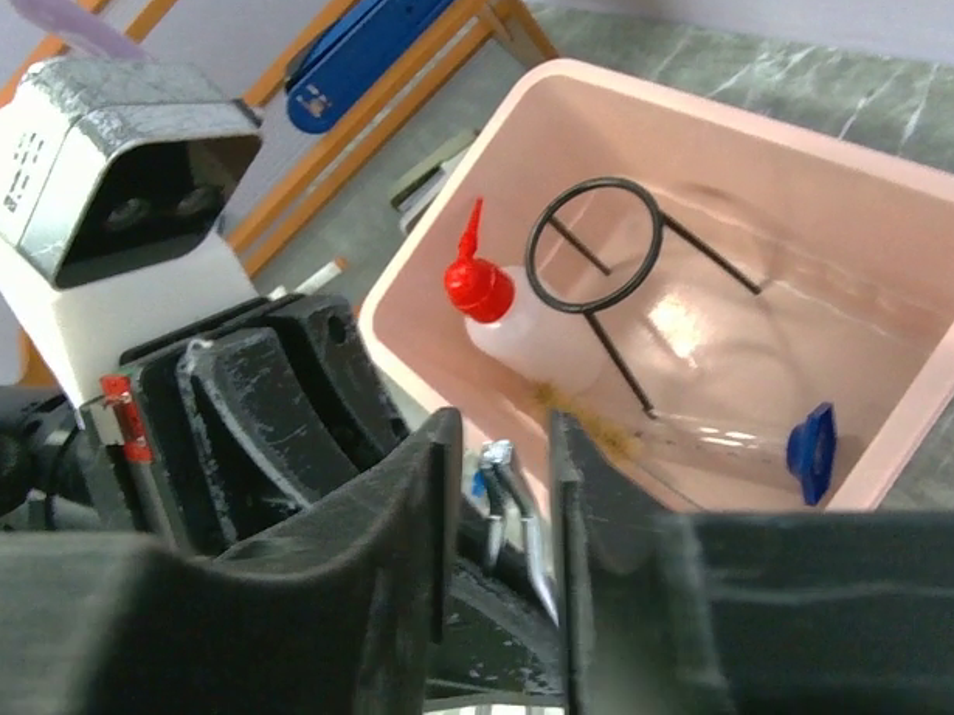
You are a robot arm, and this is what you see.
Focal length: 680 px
Horizontally in the frame, is the hand to the right or left of the pink bin seen at (884,248)?
Answer:
Left.
gripper too close to the red-capped bottle. which way should it move sideways, left or right?
Answer:
Left.
moving the gripper 9 cm forward: do the fingertips end up past the red-capped bottle? Yes or no?
Answer:
No.
